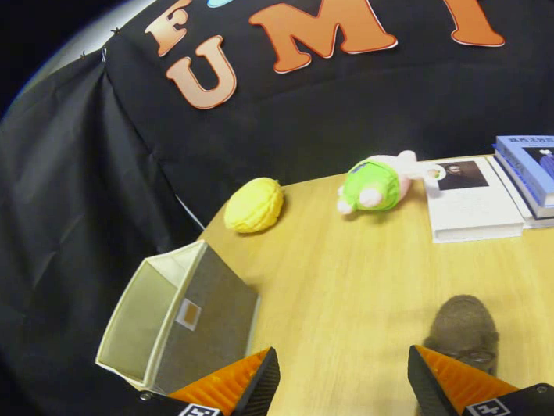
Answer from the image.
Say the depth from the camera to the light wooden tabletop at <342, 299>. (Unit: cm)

Depth: 35.5 centimetres.

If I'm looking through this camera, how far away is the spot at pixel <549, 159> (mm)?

Maybe 249 millimetres.

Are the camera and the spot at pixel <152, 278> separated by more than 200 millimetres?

yes

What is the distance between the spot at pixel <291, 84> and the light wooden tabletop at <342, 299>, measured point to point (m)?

0.689 metres

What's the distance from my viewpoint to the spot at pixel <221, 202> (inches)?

Around 45.2 inches.

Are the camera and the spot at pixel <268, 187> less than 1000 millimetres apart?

yes

